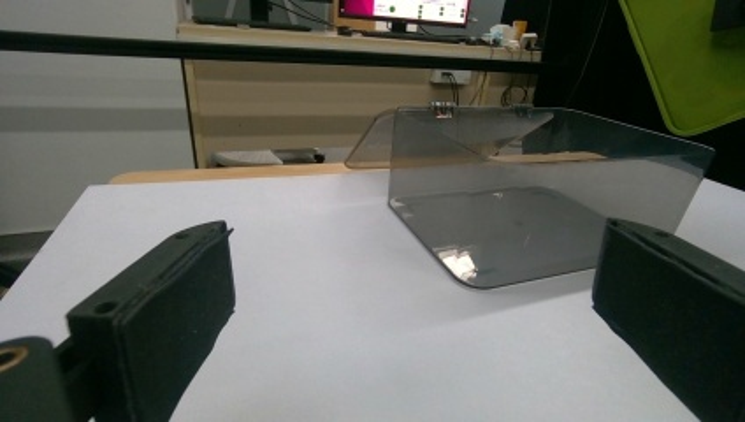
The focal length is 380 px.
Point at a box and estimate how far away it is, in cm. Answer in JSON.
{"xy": [526, 203], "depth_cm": 25.3}
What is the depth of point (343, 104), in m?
1.50
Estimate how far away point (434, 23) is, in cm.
177.5
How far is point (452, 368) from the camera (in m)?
0.21
